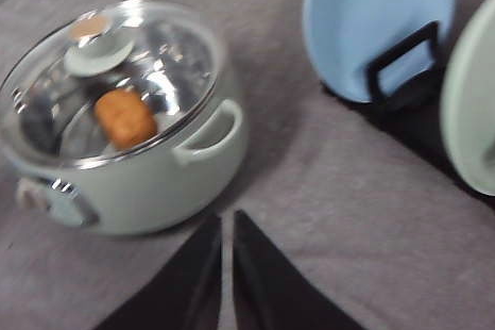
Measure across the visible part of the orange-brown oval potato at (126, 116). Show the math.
True size ≈ 5.0 cm
Edges: (105, 131), (145, 104)
Apparent size = √((145 - 105)² + (131 - 104)²) = 48 px
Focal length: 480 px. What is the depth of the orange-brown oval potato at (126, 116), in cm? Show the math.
Distance from the camera = focal length × true size / apparent size = 480 × 5.0 / 48 = 50.0 cm
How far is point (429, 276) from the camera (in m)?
0.417
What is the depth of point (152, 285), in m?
0.088
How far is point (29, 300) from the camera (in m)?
0.483
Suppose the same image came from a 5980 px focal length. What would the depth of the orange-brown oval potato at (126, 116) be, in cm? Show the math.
Distance from the camera = focal length × true size / apparent size = 5980 × 5.0 / 48 = 622.9 cm
